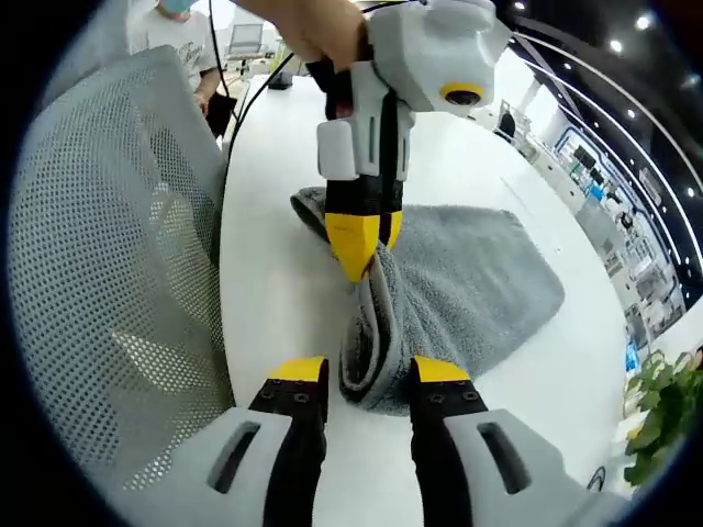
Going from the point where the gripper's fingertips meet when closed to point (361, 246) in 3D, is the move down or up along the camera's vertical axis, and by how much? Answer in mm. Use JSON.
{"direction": "up", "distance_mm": 61}

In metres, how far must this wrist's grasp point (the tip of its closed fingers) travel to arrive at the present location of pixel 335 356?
0.036

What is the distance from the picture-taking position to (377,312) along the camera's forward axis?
0.431ft

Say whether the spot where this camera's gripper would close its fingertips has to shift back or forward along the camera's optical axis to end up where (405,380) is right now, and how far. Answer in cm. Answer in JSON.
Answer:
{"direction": "back", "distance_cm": 2.5}

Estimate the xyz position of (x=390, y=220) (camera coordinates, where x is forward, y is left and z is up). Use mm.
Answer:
(164, -20, 26)

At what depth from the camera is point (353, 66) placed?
87mm

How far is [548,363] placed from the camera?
0.654 feet

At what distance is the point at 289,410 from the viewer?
60 millimetres

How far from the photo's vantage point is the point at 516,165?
0.678 metres

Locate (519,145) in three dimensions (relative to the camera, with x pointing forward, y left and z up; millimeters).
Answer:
(2035, -1830, 1307)

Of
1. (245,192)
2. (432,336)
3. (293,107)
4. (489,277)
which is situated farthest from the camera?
(293,107)

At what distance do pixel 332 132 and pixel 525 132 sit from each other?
3.084 meters

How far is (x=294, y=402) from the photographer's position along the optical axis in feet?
0.215

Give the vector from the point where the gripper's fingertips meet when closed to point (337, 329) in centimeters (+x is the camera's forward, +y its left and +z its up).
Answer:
(2.8, 2.9, 0.4)

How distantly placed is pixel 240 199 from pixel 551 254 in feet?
1.756

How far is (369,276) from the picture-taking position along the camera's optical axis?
141 mm

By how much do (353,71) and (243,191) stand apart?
0.158 metres

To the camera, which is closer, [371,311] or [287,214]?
[371,311]

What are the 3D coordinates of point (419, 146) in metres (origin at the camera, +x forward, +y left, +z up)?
(0.388, -0.104, 0.205)

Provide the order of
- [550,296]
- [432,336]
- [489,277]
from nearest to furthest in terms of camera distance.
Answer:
[432,336], [489,277], [550,296]

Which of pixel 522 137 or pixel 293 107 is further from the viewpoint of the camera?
pixel 522 137

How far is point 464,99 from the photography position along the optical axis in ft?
0.353

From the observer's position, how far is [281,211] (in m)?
0.199

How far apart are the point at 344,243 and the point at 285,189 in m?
0.124

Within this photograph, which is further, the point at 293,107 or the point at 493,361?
the point at 293,107

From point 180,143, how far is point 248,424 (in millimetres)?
225

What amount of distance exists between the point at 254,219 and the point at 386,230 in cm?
11.3
